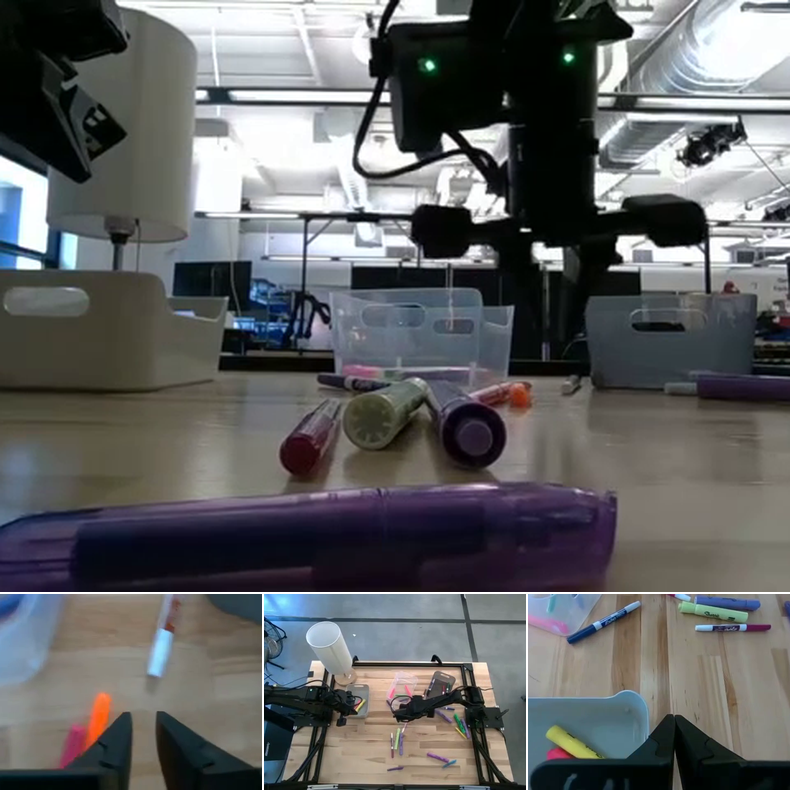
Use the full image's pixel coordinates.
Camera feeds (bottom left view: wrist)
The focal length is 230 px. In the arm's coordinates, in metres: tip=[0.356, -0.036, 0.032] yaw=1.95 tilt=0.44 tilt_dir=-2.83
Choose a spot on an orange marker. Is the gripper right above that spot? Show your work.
Orange marker: at (99, 716)
Spot straight below the gripper: (137, 714)
Offset right in the picture ≈ -0.025 m
Offset up in the picture ≈ -0.001 m
Picture right, in the arm's axes = (cos(yaw), sin(yaw)) = (cos(1.95), sin(1.95)) = (-0.370, 0.929)
Picture up, in the arm's axes = (-sin(yaw), cos(yaw)) = (-0.929, -0.370)
Move = offset right × picture right + offset up × picture up = -0.025 × (-0.370, 0.929) + (-0.001) × (-0.929, -0.370) = (0.010, -0.023) m
Target = tip + move = (0.356, -0.036) + (0.010, -0.023) = (0.366, -0.059) m
Distance to move = √(0.010² + (-0.023)²) = 0.025 m
Lined up (within 0.02 m)? 0.025 ≥ 0.02, so no
